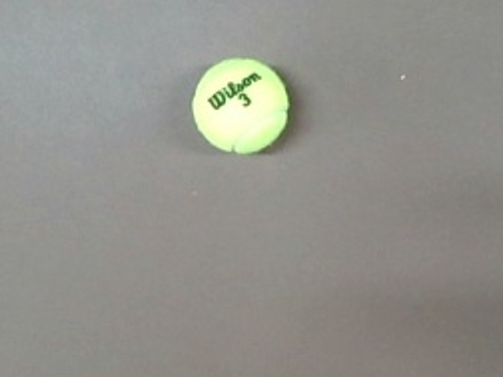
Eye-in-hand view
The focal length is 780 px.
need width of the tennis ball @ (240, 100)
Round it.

Around 0.07m, I'd say.

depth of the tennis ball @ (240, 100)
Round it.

It's about 0.53m away.

